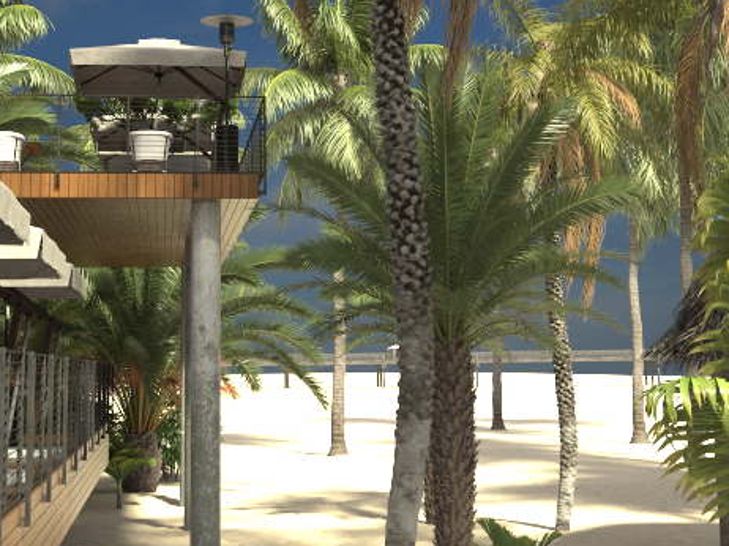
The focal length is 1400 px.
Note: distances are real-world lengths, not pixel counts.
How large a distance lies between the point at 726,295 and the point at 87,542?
1533 centimetres

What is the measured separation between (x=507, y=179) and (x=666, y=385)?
7.99m

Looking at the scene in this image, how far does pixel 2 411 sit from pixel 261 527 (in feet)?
52.1

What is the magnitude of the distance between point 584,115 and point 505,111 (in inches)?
113

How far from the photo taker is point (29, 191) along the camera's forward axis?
56.5 ft

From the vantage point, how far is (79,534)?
22.6 m

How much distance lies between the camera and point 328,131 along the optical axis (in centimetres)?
4995

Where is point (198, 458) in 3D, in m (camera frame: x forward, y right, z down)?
(17.75, -2.08, 2.30)

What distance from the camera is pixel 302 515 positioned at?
84.5 feet

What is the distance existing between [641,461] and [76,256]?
21675mm

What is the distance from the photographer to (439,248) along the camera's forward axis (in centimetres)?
1577

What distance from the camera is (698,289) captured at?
18974mm

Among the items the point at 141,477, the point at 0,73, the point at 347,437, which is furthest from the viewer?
the point at 347,437

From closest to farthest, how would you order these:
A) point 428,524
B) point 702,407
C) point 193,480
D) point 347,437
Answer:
1. point 702,407
2. point 193,480
3. point 428,524
4. point 347,437

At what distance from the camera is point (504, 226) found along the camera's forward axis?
1465 centimetres

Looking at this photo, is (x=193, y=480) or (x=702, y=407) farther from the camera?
(x=193, y=480)

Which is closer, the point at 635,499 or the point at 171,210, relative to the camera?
the point at 171,210

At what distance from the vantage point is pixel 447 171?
627 inches

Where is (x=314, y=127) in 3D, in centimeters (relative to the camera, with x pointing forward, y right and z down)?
(4587, -164, -481)

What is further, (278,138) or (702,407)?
(278,138)

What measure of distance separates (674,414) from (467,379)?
8.70 meters

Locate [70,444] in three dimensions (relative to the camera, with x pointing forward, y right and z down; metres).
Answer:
(14.68, -3.05, 1.76)

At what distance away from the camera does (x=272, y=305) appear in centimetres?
3170
